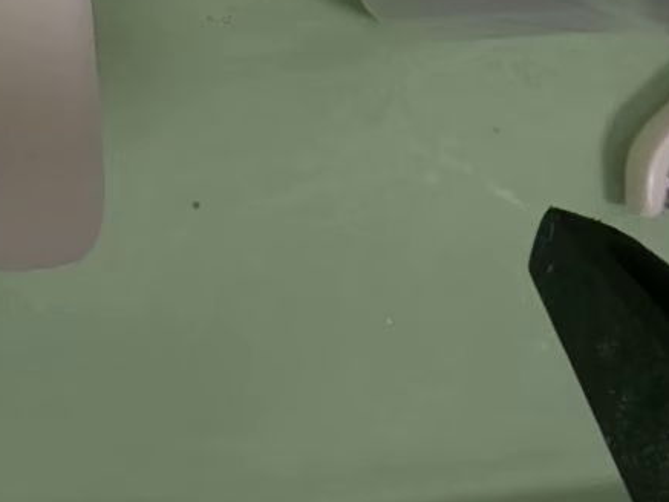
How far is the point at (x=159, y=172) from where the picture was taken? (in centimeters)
about 21.4 centimeters

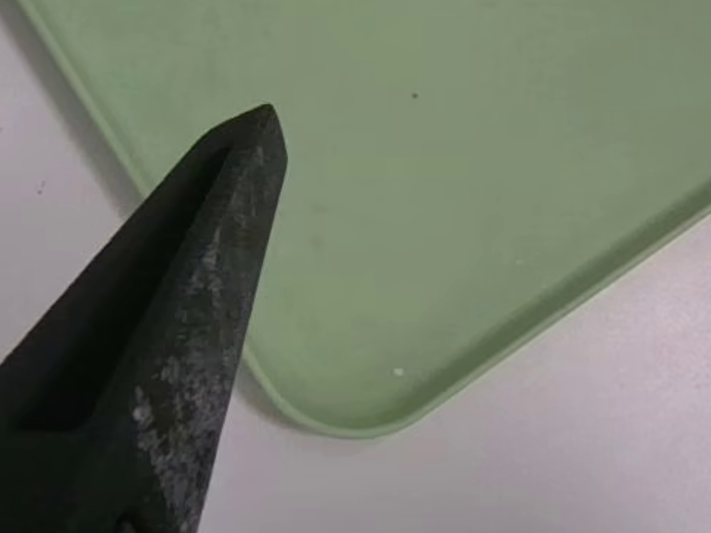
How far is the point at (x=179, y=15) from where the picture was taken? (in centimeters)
about 30.4 centimeters

